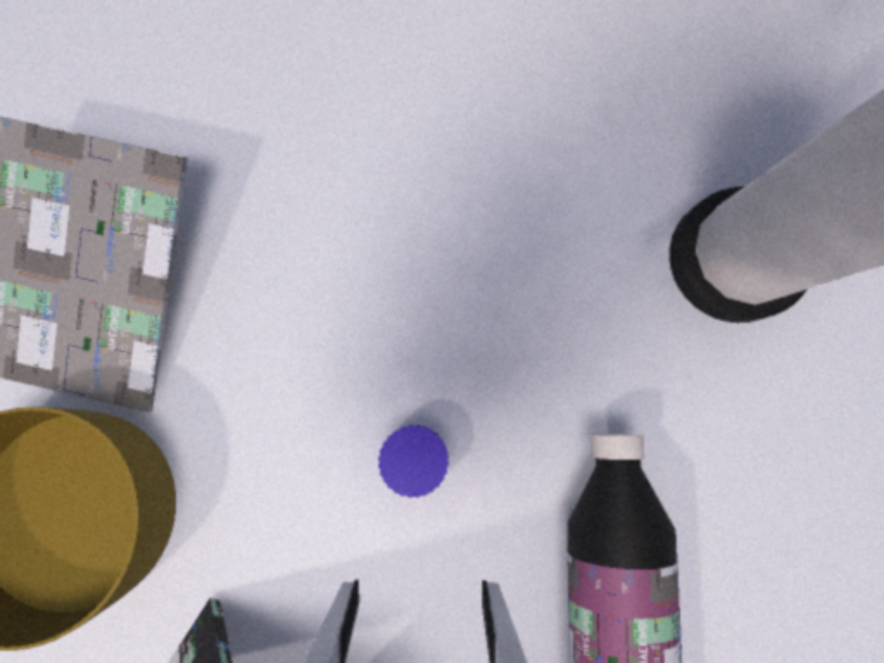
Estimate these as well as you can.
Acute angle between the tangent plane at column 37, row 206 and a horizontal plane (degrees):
17
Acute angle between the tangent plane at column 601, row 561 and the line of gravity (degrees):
53
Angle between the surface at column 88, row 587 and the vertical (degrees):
90
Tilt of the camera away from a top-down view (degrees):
8
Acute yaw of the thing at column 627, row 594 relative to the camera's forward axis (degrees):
3
